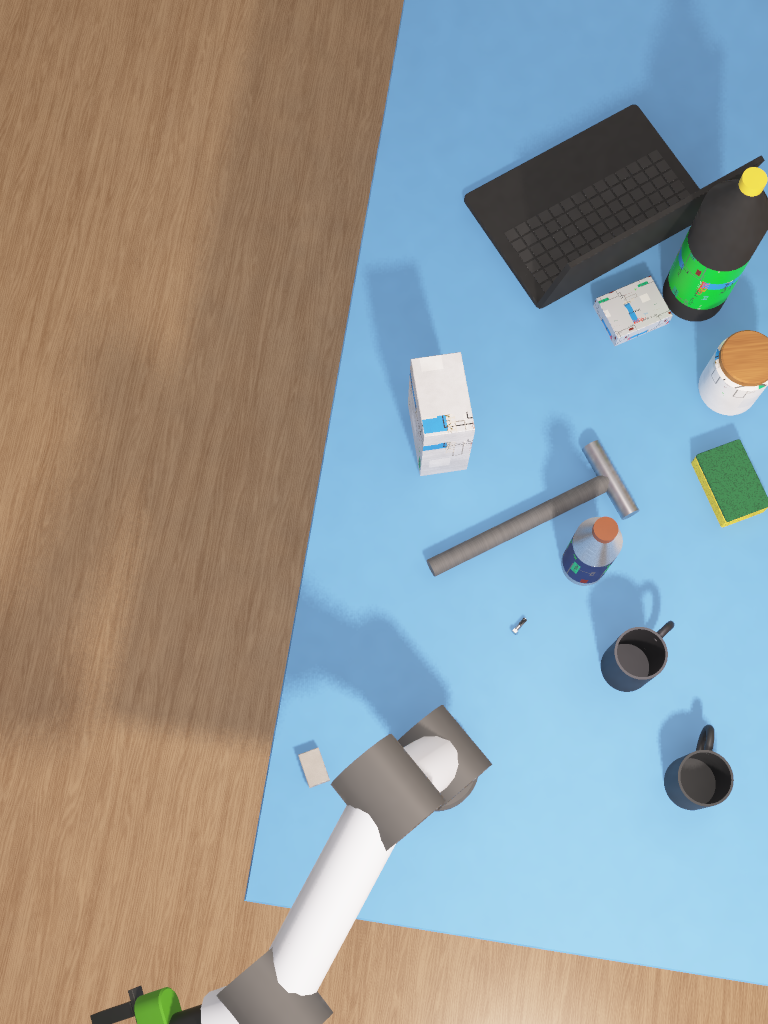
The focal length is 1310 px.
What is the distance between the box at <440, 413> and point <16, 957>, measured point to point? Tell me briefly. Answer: Straight line: 1.24 meters.
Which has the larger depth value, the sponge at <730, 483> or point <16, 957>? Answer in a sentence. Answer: Point <16, 957> is deeper.
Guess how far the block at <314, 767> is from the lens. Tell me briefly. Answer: 1.64 meters or so.
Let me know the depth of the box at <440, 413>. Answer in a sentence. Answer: I'd say 1.62 meters.
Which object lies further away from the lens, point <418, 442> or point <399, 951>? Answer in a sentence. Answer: Point <399, 951>, it's more distant.
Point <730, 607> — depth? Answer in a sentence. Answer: It's 1.72 meters away.
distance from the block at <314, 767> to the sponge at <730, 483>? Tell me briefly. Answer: Roughly 0.66 meters in a straight line.
